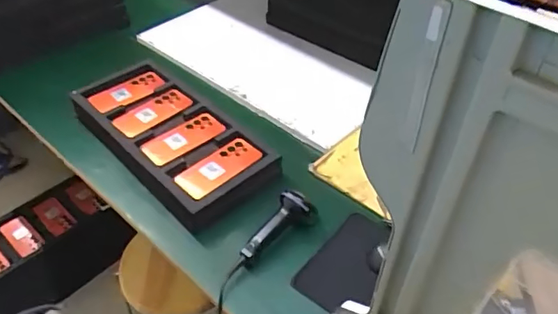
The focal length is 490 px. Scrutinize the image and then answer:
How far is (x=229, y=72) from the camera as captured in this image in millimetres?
1675

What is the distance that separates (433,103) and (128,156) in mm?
837

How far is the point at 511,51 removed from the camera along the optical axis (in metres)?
0.252

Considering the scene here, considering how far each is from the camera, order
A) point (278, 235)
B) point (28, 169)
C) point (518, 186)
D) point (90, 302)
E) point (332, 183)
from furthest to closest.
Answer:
point (28, 169), point (90, 302), point (332, 183), point (278, 235), point (518, 186)

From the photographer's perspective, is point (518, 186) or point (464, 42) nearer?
point (464, 42)

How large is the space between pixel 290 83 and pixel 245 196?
742mm

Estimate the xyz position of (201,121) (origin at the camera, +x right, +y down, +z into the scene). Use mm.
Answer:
(-170, -77, 1065)

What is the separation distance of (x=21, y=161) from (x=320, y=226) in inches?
67.60

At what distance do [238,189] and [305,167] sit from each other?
0.505 feet

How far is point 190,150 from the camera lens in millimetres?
1017

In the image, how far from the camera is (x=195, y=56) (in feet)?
5.486

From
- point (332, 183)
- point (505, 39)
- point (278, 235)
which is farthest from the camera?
point (332, 183)

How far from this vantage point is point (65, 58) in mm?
1392

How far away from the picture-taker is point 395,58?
30.3 centimetres

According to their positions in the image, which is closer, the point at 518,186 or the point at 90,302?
the point at 518,186

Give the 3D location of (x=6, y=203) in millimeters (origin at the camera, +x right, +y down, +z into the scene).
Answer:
(-1155, 199, 2061)

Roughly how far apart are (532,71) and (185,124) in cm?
87.7

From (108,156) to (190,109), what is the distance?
210 mm

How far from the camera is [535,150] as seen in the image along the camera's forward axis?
275 mm

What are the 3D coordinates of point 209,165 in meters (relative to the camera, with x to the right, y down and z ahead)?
(-0.140, 0.017, 0.970)

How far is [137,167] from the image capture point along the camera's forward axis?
1.010m

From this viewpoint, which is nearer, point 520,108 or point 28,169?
point 520,108

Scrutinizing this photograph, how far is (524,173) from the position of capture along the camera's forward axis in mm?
290
